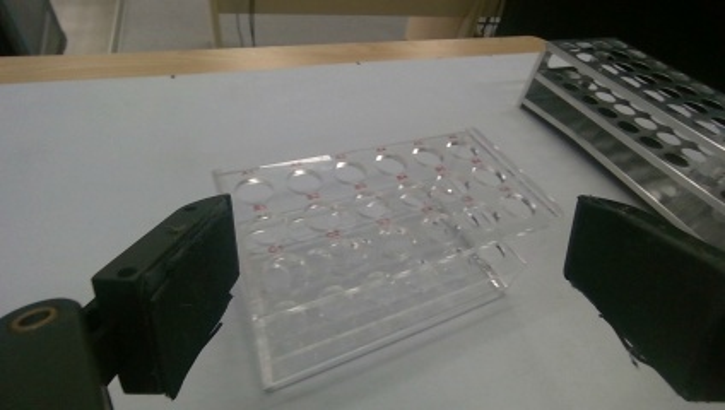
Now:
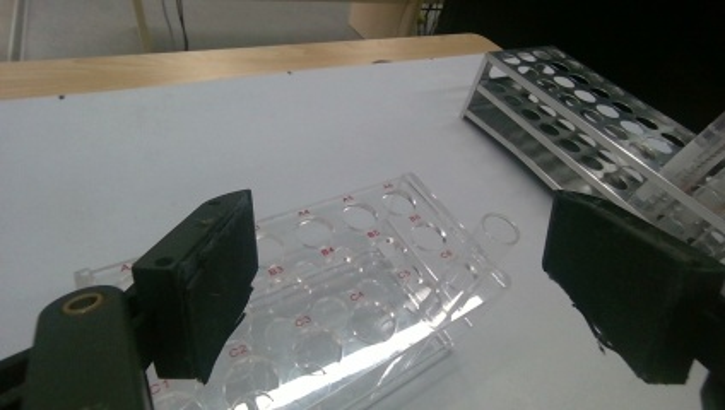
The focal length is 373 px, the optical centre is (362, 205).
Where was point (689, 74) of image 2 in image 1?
out of view
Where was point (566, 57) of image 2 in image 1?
[628, 47]
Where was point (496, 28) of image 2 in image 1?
[556, 38]
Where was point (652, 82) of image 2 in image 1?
out of view
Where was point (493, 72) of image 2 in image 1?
[552, 61]
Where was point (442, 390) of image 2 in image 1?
[494, 324]
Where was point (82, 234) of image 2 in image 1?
[192, 177]
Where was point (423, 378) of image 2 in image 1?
[477, 313]
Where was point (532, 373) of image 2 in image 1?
[582, 322]
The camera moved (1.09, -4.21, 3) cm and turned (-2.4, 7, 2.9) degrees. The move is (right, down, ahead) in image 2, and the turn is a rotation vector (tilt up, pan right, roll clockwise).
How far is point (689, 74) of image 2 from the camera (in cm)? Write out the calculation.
Match in image 1: out of view, so can't triangulate
Estimated depth: about 82.3 cm
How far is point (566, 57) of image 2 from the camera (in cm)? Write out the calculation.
Match in image 1: (628, 47)
Lens distortion: small
Corrected for the turn = (628, 47) rotated by (2.4, -7, -2.9) degrees = (561, 29)
Disparity in y = 29 - 57 = -28 px
Pixels from centre = 29 - 205 = -176 px
Depth = (focal length * move down - pixels from centre * move ahead) / disparity = (373 * (-4.21) - (-176) * 3) / (-28) = (-1570.33 - (-528)) / (-28) = -1042.33 / (-28) = 37.2 cm
